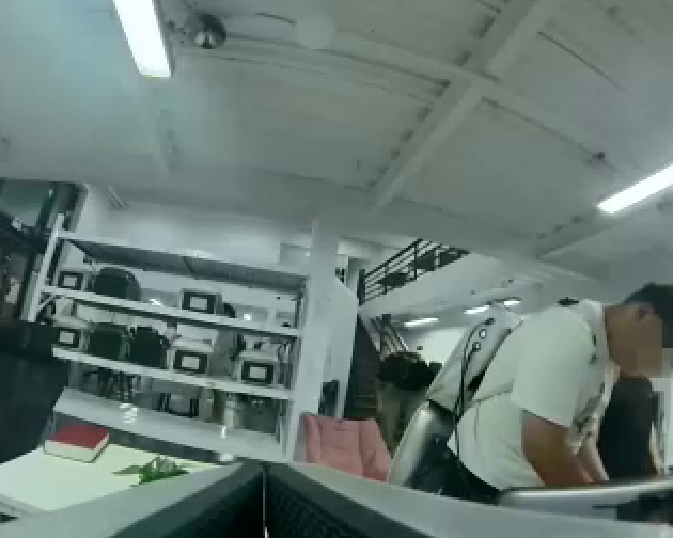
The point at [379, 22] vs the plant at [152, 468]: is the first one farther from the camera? yes
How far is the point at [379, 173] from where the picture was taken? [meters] The point at [379, 173] lies at roughly 2.927 meters from the camera.
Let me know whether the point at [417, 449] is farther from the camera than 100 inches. no
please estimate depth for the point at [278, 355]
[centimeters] Measured from the camera, the point at [278, 355] is 237.0 centimeters away.
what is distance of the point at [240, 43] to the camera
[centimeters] The camera is separated from the point at [240, 43] by 166.3 centimeters.
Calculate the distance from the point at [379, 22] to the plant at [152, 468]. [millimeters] The point at [379, 22] and the plant at [152, 468] sit about 2184 millimeters from each other.
